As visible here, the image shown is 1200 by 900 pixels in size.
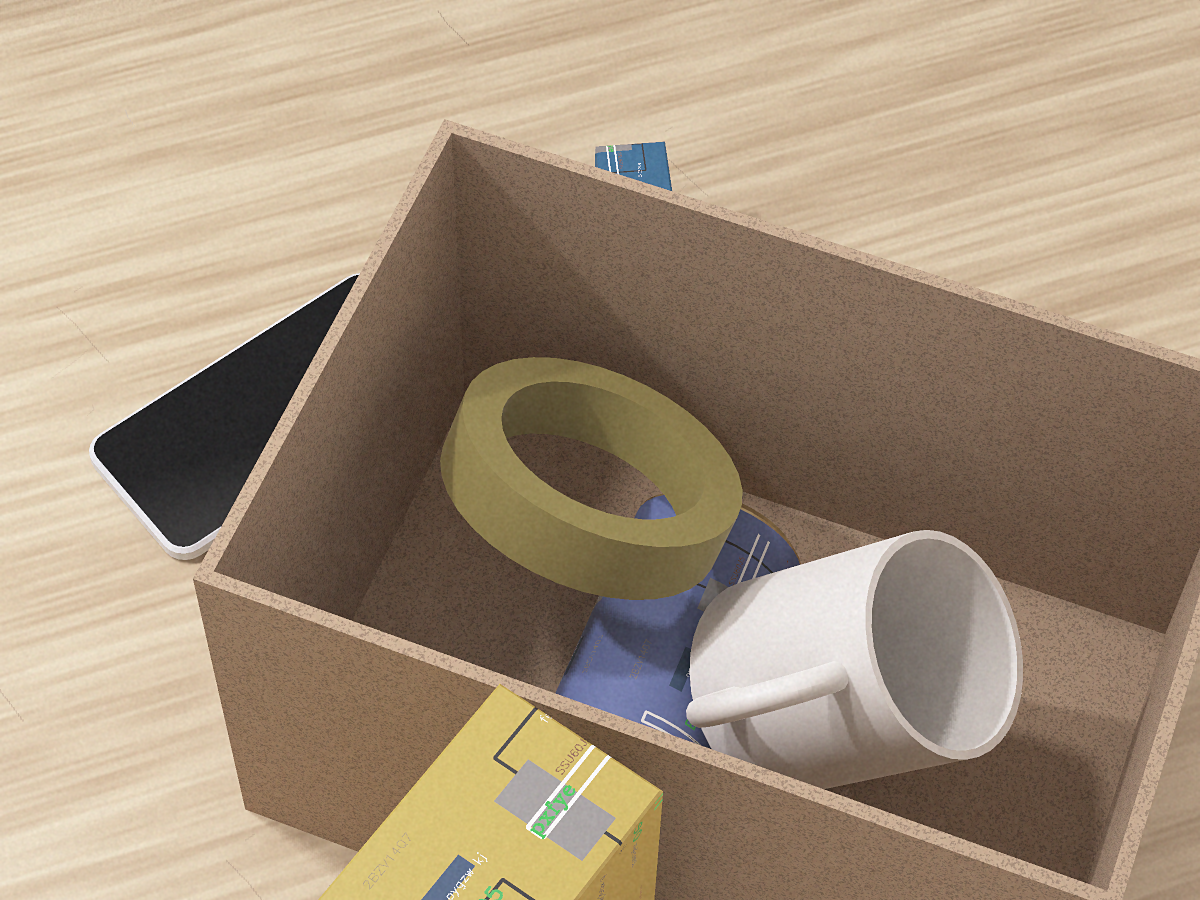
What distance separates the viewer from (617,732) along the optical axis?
81.5 cm

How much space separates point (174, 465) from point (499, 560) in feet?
0.440

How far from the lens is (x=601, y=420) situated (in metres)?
0.976

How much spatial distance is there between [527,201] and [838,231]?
0.217 meters

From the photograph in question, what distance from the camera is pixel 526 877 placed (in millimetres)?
743

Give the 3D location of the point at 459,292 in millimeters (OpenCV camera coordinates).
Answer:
(-53, -60, 1019)

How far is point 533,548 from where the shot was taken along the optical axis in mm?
902

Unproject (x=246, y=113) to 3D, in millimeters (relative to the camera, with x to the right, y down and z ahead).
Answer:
(-153, -145, 1161)

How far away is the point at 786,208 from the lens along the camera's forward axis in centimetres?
113.7

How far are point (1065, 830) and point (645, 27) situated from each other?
0.416 meters

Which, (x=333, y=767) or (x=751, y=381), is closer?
(x=333, y=767)

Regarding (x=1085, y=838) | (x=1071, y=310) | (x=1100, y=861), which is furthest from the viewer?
(x=1071, y=310)

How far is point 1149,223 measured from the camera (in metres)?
1.136

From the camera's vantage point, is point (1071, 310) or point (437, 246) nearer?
point (437, 246)

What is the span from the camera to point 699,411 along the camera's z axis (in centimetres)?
102.3

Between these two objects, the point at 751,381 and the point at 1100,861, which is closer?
the point at 1100,861

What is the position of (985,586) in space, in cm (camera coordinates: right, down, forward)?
(13.3, 4.7, 92.6)

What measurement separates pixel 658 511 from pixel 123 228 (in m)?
0.287

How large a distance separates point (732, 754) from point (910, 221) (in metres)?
0.300

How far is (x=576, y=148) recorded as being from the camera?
1.153 meters

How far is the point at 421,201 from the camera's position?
930mm

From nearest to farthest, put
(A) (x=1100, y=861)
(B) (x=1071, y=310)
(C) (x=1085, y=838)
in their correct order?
1. (A) (x=1100, y=861)
2. (C) (x=1085, y=838)
3. (B) (x=1071, y=310)

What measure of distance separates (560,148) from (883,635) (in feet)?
0.972
